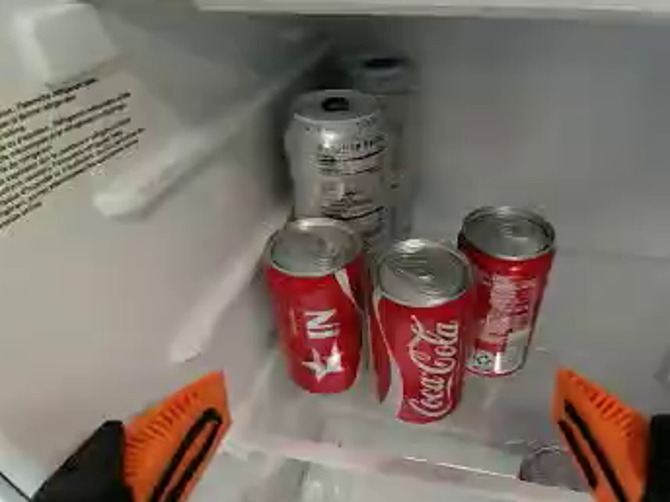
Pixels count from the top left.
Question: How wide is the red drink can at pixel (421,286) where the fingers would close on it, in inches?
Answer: Somewhere near 2.0 in.

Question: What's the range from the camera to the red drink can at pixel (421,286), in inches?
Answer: About 9.2 in.

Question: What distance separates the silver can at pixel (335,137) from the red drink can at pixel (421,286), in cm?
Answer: Best guess: 10.8 cm.

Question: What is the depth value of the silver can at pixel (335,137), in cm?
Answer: That's 27.3 cm.

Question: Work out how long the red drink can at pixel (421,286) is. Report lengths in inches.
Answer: Looks like 4.3 in.

